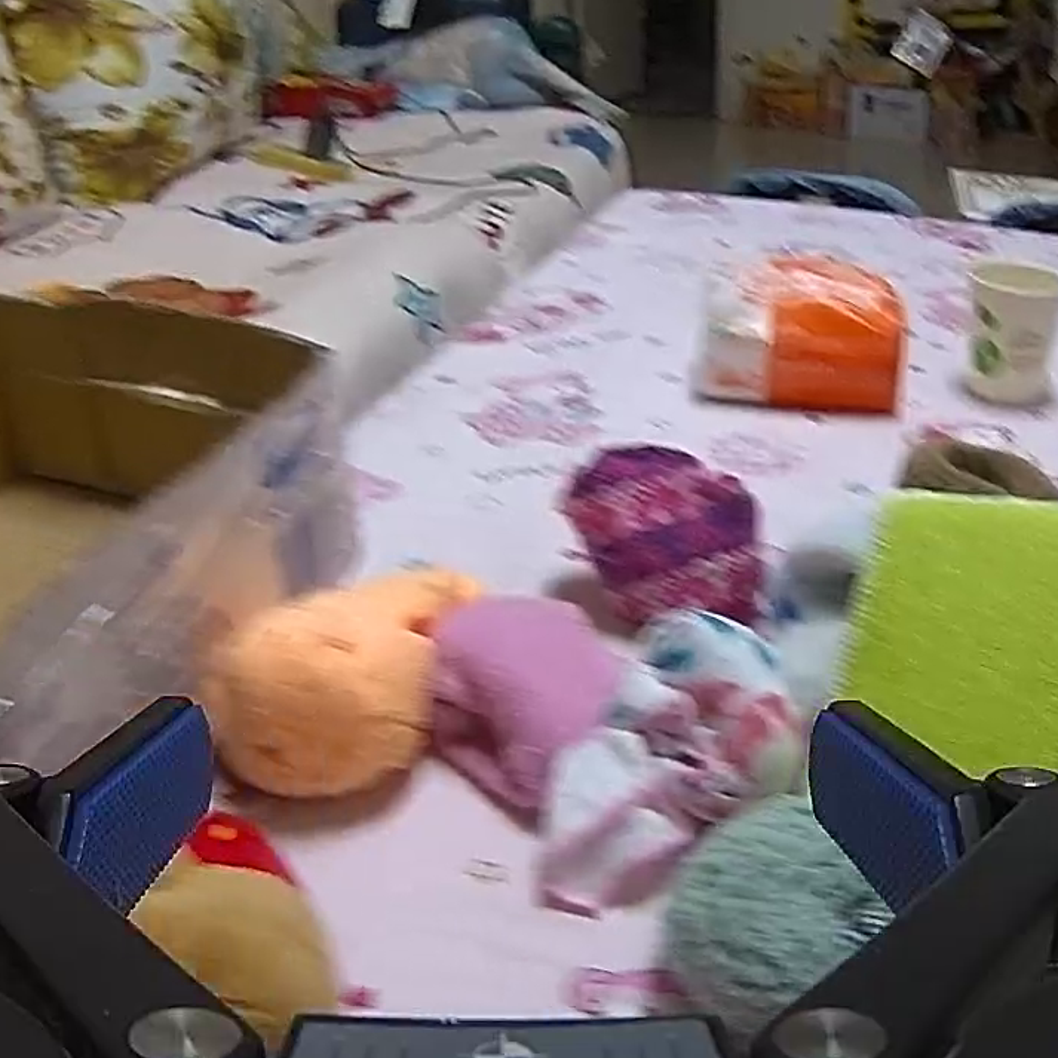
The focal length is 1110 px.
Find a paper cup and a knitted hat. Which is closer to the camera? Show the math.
Paper cup: pixel (1011, 328), depth ≈ 61.1 cm
Knitted hat: pixel (669, 529), depth ≈ 42.4 cm
Compare the depths: 42.4 < 61.1
Answer: knitted hat
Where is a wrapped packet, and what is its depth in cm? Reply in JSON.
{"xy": [807, 353], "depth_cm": 60.9}
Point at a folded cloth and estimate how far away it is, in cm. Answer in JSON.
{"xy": [526, 692], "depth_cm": 35.4}
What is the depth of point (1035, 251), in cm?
94.4
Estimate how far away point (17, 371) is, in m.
0.49
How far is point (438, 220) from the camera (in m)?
1.39
